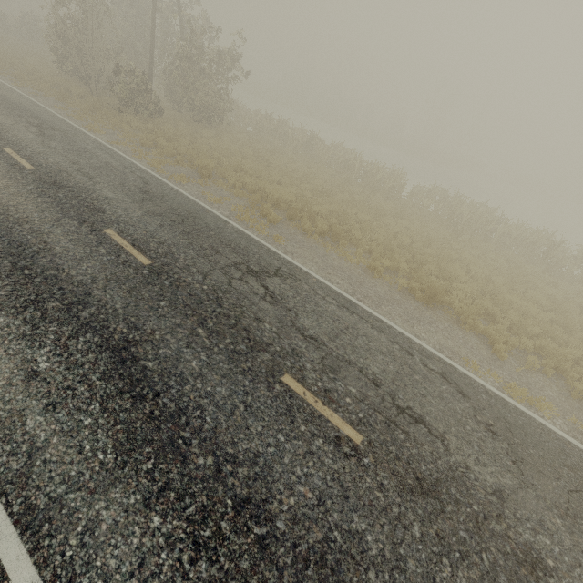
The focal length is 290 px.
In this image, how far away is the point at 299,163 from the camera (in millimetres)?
18547

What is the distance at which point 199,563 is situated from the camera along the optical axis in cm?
311

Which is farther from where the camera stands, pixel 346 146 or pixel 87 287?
pixel 346 146

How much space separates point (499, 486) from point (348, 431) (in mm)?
2577

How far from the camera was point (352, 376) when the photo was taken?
18.7 feet

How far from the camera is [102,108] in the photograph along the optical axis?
16.4 m

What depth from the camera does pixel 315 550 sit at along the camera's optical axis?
3428mm

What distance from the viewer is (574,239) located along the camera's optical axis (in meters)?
28.3

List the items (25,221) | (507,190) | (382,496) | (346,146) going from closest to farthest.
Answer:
(382,496)
(25,221)
(346,146)
(507,190)

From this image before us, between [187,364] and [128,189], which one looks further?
[128,189]

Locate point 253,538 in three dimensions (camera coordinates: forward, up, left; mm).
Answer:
(3373, -2862, 437)

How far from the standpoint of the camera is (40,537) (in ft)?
9.78

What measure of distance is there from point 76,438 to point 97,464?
1.54 ft

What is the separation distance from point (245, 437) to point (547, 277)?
16339 millimetres

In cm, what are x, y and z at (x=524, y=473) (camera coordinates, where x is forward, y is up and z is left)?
(504, -314, -402)

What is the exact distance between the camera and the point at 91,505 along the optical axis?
10.7ft

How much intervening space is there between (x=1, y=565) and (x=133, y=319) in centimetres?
333

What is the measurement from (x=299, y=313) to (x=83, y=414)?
4.30m

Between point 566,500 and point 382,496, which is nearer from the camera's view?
point 382,496

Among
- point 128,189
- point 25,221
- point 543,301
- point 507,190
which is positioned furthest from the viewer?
point 507,190

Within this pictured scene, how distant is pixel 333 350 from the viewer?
6141mm
